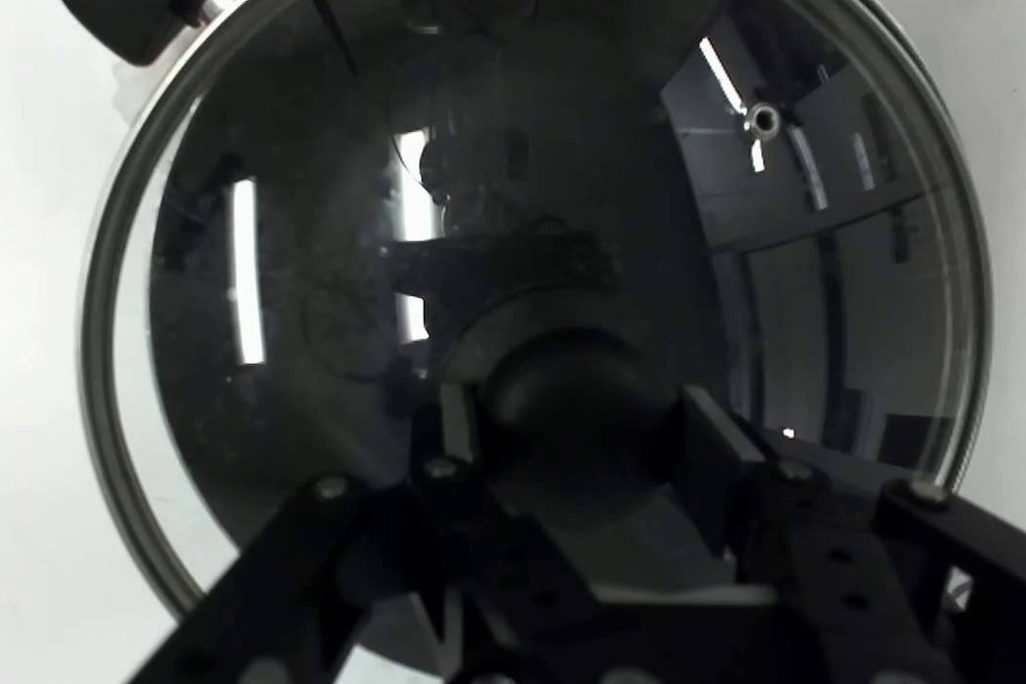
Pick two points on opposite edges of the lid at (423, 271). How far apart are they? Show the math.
Actual size ~ 24.5 cm
Edge pixels: (83, 327), (968, 182)
Size in the image = sqrt((968 - 83)**2 + (327 - 182)**2) = 897 px
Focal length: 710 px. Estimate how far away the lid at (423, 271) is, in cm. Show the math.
Depth = focal length * actual size / size in the image = 710 * 24.5 / 897 = 19.4 cm
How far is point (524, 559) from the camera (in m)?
0.095
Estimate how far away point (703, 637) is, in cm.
9.0
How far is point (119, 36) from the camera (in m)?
0.204
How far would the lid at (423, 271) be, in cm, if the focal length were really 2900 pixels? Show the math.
Depth = focal length * actual size / size in the image = 2900 * 24.5 / 897 = 79.2 cm
